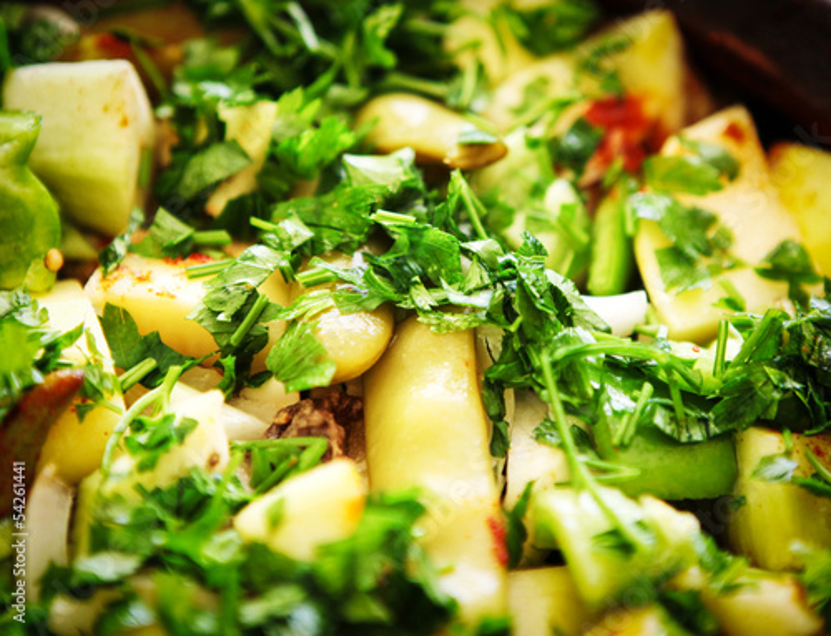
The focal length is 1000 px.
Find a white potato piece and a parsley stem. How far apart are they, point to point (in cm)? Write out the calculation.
White potato piece: pixel (441, 457), depth ≈ 17.7 cm
Parsley stem: pixel (562, 422), depth ≈ 17.7 cm
Offset in the image plane ≈ 2.2 cm
Depth offset = 17.7 - 17.7 = 0.0 cm
Total distance = √(offset in the image plane² + depth offset²) = √(2.2² + 0.0²) = 2.2 cm
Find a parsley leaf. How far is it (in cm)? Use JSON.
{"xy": [137, 346], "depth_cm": 19.3}
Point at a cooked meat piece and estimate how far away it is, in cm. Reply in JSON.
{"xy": [319, 420], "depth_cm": 18.4}
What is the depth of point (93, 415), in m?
0.181
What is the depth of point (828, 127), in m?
0.237
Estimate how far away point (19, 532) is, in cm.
17.1
